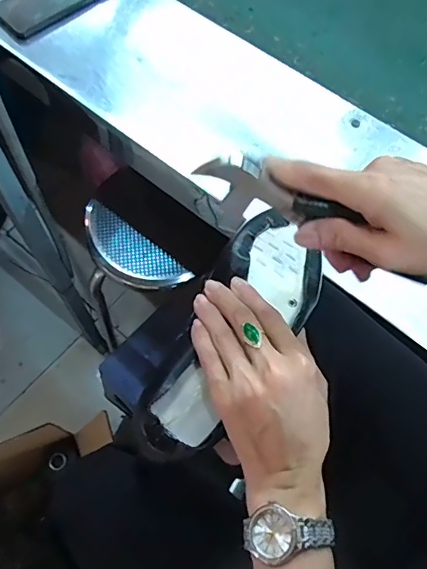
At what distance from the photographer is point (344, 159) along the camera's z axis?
0.58 metres

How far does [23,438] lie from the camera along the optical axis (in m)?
0.82

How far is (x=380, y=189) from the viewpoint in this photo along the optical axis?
0.27 m

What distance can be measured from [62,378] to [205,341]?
1015mm

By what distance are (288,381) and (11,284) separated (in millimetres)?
1199

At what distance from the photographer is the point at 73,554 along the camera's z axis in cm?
40.7

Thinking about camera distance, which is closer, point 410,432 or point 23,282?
point 410,432

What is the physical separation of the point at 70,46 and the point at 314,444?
606 mm

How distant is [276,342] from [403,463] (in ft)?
0.66

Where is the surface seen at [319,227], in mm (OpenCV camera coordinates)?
(68, -36, 300)

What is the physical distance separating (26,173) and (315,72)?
1.402 feet

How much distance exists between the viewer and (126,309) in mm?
1283

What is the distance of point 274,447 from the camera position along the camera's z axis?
0.949 ft

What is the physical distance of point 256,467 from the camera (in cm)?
29.6

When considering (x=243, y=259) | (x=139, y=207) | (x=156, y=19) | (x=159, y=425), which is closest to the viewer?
(x=159, y=425)

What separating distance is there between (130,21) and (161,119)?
181 mm

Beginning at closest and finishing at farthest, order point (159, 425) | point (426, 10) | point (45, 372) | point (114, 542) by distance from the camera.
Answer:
point (159, 425)
point (114, 542)
point (426, 10)
point (45, 372)

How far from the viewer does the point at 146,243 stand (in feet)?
2.75

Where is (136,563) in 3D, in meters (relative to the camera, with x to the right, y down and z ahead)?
(-0.067, 0.240, 0.404)

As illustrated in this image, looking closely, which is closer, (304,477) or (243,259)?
(304,477)

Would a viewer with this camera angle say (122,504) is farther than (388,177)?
Yes

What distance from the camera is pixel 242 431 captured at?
0.29 m

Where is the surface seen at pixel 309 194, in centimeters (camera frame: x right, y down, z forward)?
(6.0, -5.6, 29.0)
